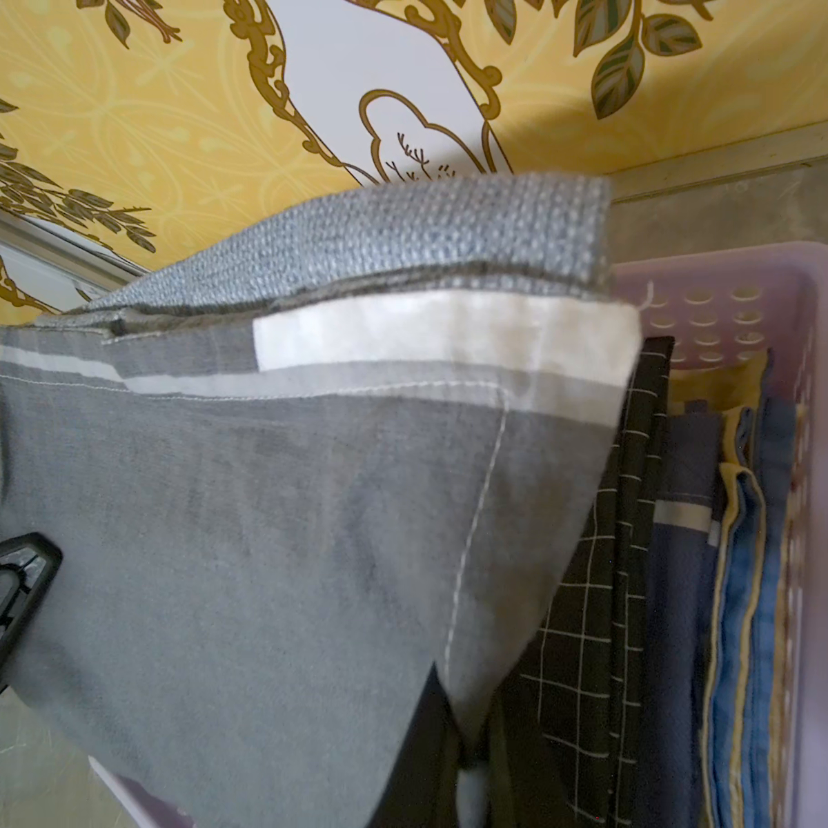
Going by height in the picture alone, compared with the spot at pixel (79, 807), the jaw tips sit higher.
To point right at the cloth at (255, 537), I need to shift 2.3 inches to the left and 0.0 inches up.
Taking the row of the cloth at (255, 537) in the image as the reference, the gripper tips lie below it.
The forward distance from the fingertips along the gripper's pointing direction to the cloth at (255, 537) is 1.5 inches.
